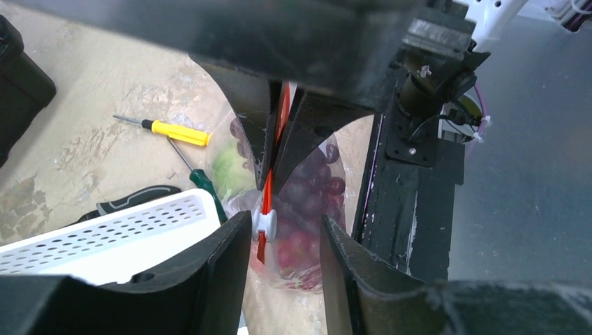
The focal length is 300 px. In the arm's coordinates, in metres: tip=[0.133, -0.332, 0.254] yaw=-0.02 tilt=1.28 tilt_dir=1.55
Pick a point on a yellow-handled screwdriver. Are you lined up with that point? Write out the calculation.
Yellow-handled screwdriver: pixel (188, 135)
Spot straight below the gripper: (290, 259)
Error right in the picture ≈ -0.147 m
Error up in the picture ≈ 0.179 m
Picture right, in the arm's axes = (cos(yaw), sin(yaw)) = (cos(-0.02), sin(-0.02)) = (1.000, -0.020)
Picture up, in the arm's axes = (-sin(yaw), cos(yaw)) = (0.020, 1.000)
Move = error right * picture right + error up * picture up = -0.147 * (1.000, -0.020) + 0.179 * (0.020, 1.000) = (-0.143, 0.182) m
New position = tip + move = (0.133, -0.332) + (-0.143, 0.182) = (-0.010, -0.150) m
Distance to move = sqrt((-0.143)^2 + 0.182^2) = 0.231 m
Lined up (within 0.02 m)? 0.231 >= 0.02, so no
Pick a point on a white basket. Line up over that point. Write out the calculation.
White basket: pixel (103, 249)
Spot straight below the gripper: (290, 259)
Error right in the picture ≈ -0.228 m
Error up in the picture ≈ 0.023 m
Picture right, in the arm's axes = (cos(yaw), sin(yaw)) = (cos(-0.02), sin(-0.02)) = (1.000, -0.020)
Picture up, in the arm's axes = (-sin(yaw), cos(yaw)) = (0.020, 1.000)
Move = error right * picture right + error up * picture up = -0.228 * (1.000, -0.020) + 0.023 * (0.020, 1.000) = (-0.228, 0.028) m
New position = tip + move = (0.133, -0.332) + (-0.228, 0.028) = (-0.095, -0.304) m
Distance to move = sqrt((-0.228)^2 + 0.028^2) = 0.230 m
Already lined up (within 0.02 m)? 0.230 >= 0.02, so no
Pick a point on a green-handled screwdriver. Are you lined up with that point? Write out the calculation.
Green-handled screwdriver: pixel (198, 177)
Spot straight below the gripper: (290, 259)
Error right in the picture ≈ -0.123 m
Error up in the picture ≈ 0.116 m
Picture right, in the arm's axes = (cos(yaw), sin(yaw)) = (cos(-0.02), sin(-0.02)) = (1.000, -0.020)
Picture up, in the arm's axes = (-sin(yaw), cos(yaw)) = (0.020, 1.000)
Move = error right * picture right + error up * picture up = -0.123 * (1.000, -0.020) + 0.116 * (0.020, 1.000) = (-0.121, 0.118) m
New position = tip + move = (0.133, -0.332) + (-0.121, 0.118) = (0.012, -0.214) m
Distance to move = sqrt((-0.121)^2 + 0.118^2) = 0.169 m
Lined up (within 0.02 m)? 0.169 >= 0.02, so no
